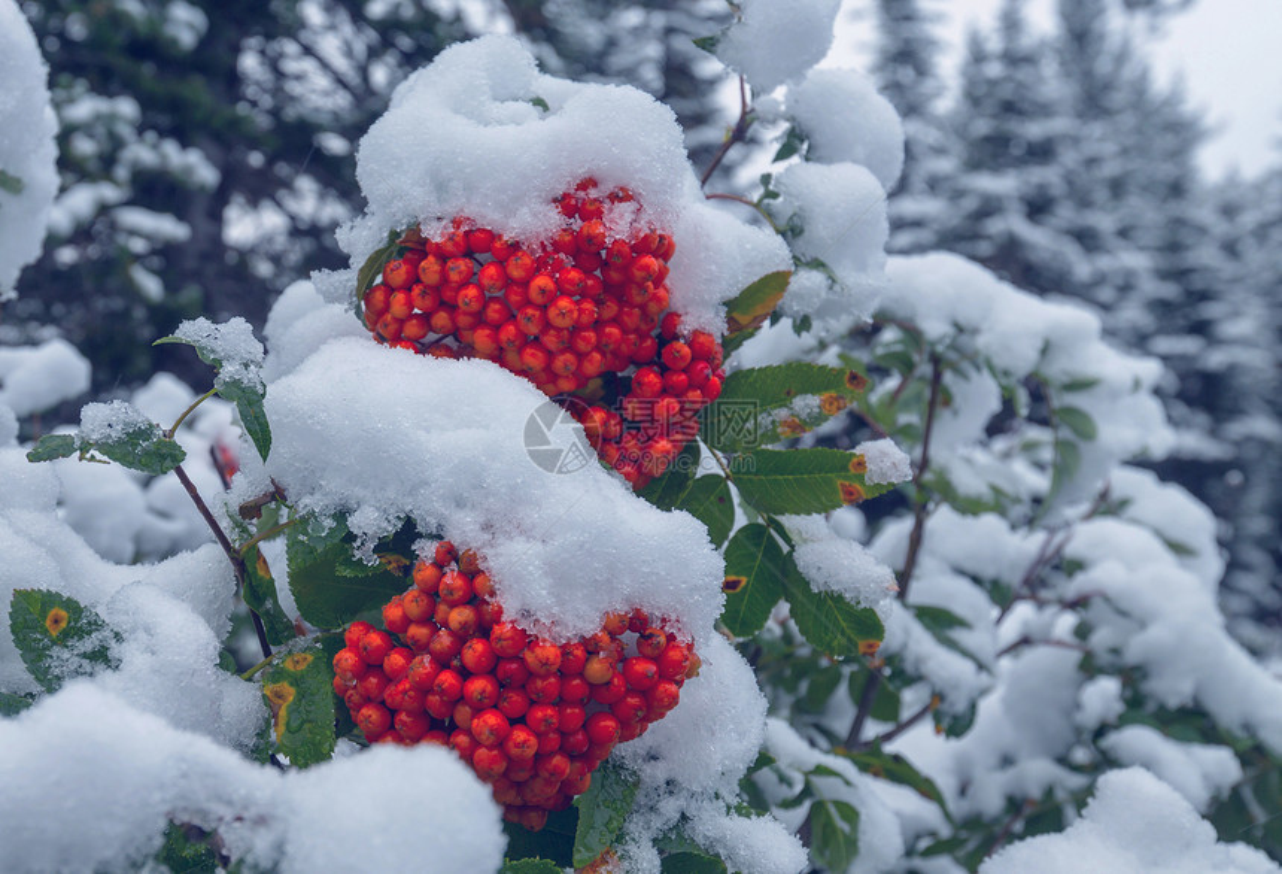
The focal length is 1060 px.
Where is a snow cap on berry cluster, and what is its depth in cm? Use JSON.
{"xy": [541, 157], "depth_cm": 31.3}
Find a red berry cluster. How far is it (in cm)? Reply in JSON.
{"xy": [562, 322], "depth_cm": 29.5}
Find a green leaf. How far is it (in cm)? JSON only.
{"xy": [802, 479], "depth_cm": 33.4}
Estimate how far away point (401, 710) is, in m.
0.273
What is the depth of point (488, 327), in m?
0.309
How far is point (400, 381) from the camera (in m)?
0.298
